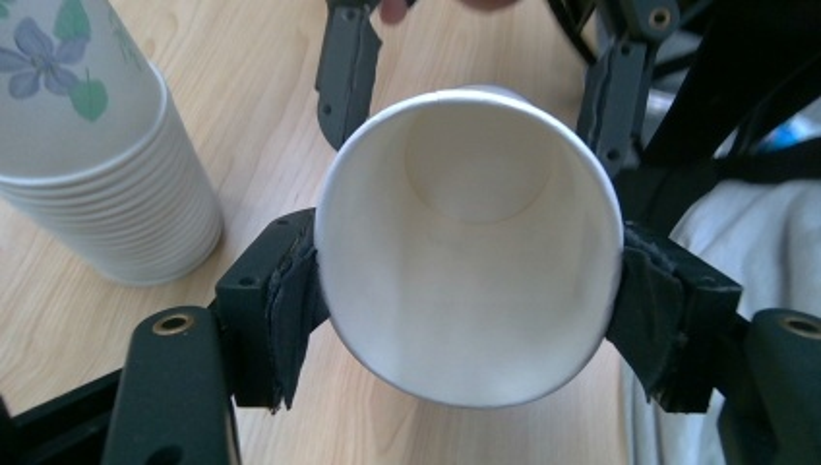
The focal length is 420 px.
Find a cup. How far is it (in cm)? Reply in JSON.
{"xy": [469, 217], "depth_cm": 16.4}
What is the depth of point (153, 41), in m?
0.308
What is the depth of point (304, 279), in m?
0.087
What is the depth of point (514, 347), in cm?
10.4
